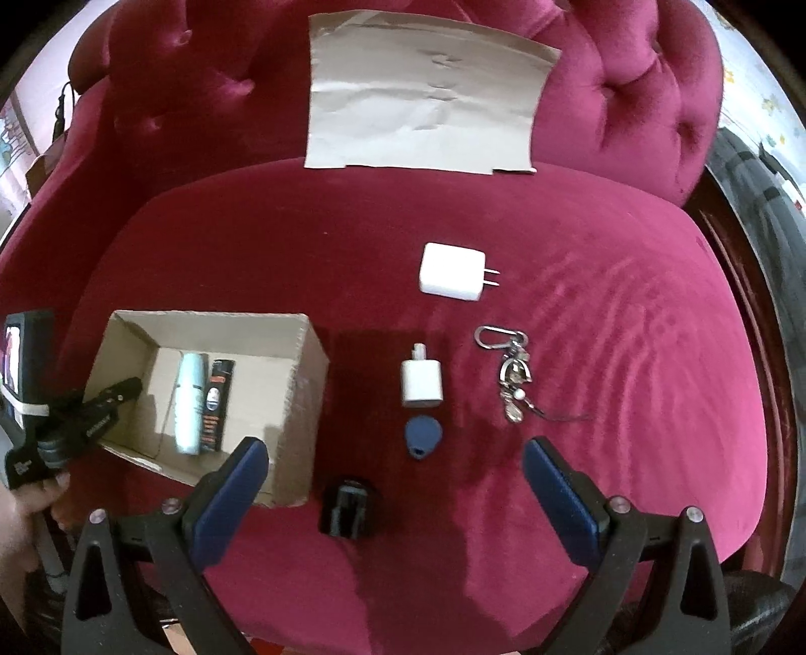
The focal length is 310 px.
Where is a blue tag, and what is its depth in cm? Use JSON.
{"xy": [422, 436], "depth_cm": 22.1}
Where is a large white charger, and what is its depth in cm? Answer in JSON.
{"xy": [452, 272], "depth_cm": 24.9}
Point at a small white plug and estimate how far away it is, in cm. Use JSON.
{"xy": [422, 384], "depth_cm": 21.6}
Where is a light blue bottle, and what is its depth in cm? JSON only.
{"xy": [190, 403], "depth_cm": 20.8}
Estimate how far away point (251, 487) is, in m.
0.088
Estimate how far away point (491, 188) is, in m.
0.329
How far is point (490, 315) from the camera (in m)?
0.261
